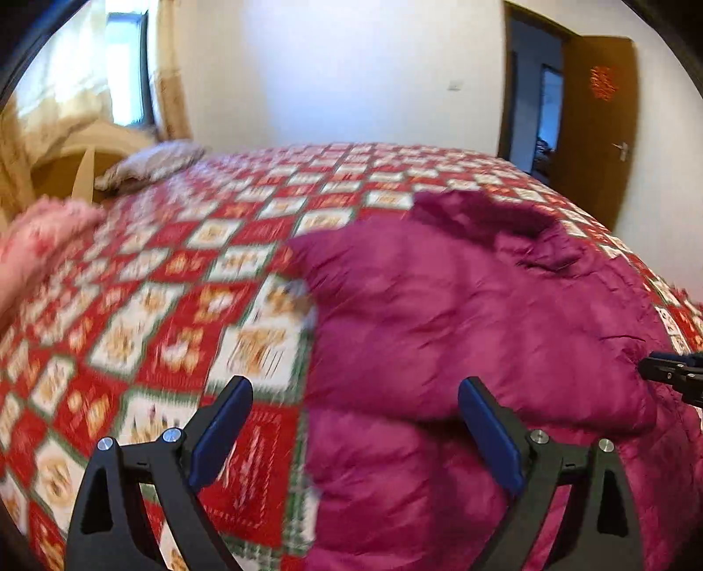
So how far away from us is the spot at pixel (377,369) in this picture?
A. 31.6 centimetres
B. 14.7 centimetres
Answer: B. 14.7 centimetres
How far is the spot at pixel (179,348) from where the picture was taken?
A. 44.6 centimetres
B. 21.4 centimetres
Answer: B. 21.4 centimetres
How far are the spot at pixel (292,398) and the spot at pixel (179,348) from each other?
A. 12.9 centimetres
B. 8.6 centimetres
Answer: A. 12.9 centimetres
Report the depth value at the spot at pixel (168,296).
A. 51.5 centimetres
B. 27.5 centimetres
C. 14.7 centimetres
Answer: B. 27.5 centimetres
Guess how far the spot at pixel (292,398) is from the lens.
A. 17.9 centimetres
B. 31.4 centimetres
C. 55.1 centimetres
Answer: A. 17.9 centimetres
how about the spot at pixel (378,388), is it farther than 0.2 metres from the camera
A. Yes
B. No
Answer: B. No
